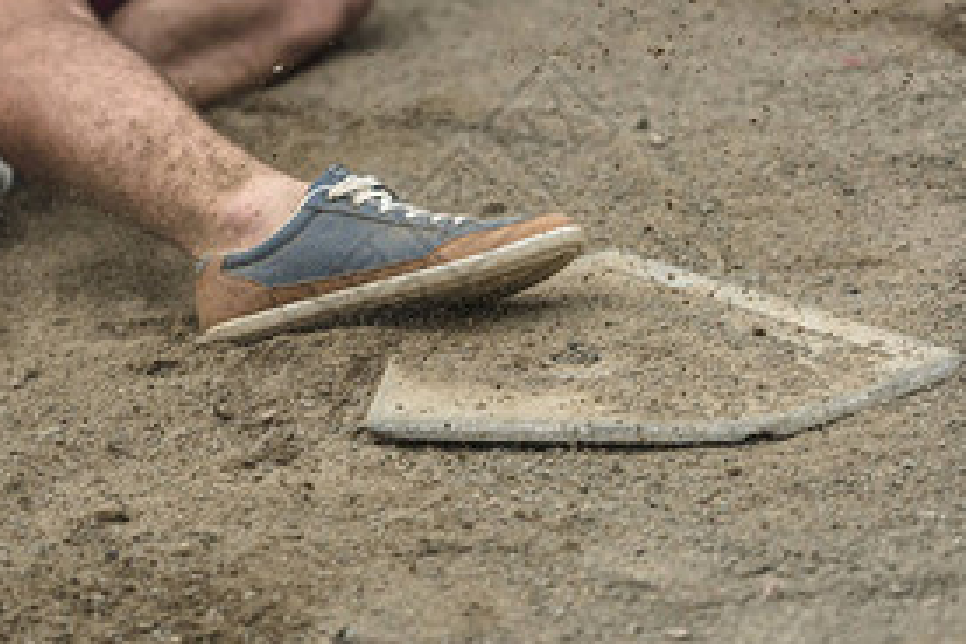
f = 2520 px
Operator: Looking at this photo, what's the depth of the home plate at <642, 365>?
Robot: 1995 mm
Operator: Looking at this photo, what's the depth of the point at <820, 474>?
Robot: 1865 mm
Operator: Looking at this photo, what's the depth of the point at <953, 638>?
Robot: 1708 mm
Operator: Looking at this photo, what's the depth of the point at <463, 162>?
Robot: 2412 mm
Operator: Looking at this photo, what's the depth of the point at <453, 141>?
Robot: 2461 mm
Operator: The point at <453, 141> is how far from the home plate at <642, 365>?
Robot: 527 mm
